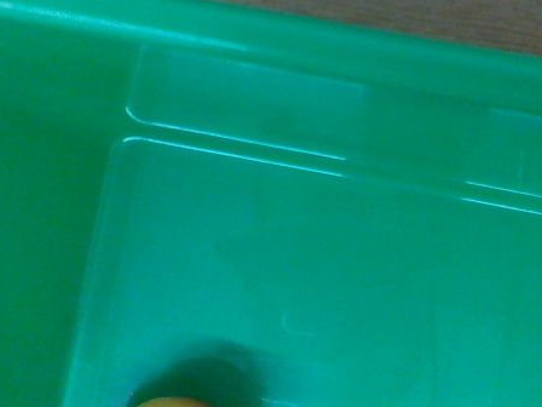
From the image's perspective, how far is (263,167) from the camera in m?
0.289

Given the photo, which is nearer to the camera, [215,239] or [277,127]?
[277,127]

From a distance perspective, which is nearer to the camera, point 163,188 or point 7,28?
point 7,28

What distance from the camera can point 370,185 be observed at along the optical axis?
0.286m

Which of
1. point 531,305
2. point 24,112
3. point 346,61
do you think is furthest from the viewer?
point 531,305

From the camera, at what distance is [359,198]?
286 mm

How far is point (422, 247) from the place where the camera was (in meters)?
0.286

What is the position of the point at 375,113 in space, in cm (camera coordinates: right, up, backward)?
(2.8, 2.4, -19.5)

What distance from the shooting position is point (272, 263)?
0.954 feet

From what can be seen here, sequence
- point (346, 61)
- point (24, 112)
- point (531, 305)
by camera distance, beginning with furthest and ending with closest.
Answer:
point (531, 305), point (24, 112), point (346, 61)

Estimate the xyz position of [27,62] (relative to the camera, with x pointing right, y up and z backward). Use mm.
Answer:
(-66, 38, -203)

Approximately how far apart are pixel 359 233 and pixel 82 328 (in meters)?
0.116

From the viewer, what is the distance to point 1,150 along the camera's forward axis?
227 mm

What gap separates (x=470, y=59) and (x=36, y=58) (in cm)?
11.3

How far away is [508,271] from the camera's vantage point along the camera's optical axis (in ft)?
0.931

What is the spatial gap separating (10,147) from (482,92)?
145 mm

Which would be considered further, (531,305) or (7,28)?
(531,305)

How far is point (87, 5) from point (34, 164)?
9.6cm

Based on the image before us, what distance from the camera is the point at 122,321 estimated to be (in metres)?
0.297

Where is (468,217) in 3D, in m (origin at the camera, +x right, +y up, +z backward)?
(0.076, -0.005, -0.284)

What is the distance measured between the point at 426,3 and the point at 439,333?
0.420ft

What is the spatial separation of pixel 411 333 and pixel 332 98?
13.4 cm

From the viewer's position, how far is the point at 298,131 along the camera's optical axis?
0.248 metres
